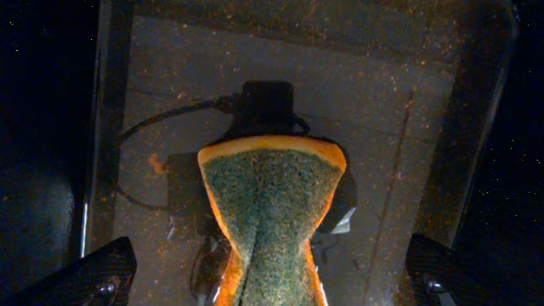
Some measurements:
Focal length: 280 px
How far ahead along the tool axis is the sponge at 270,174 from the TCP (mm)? ~15 millimeters.
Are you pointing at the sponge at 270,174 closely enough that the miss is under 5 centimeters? Yes.
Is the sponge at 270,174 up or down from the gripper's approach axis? Up.
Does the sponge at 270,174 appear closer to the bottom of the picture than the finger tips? No.
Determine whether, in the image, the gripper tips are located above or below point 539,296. Above.
